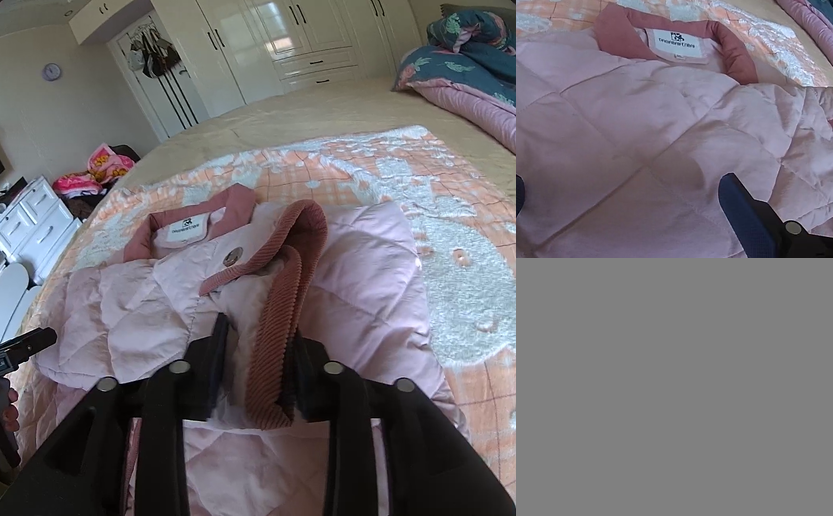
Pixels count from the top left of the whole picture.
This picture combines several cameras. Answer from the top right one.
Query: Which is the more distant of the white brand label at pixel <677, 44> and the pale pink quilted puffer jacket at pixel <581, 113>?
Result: The white brand label.
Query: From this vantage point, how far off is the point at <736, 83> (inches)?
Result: Approx. 8.4in.
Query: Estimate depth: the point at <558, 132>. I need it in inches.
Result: Approx. 4.8in.
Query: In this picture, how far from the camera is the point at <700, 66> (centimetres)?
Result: Approx. 31.2cm.
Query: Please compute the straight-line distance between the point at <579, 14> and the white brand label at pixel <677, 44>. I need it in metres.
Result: Approx. 0.162m.
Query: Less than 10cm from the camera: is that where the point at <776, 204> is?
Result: No.
